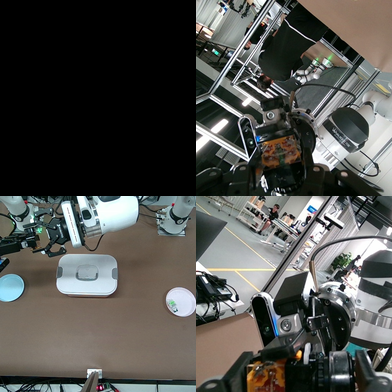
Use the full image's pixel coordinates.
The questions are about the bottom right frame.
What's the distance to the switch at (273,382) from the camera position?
12.5 centimetres.
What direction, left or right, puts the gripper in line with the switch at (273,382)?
Left.
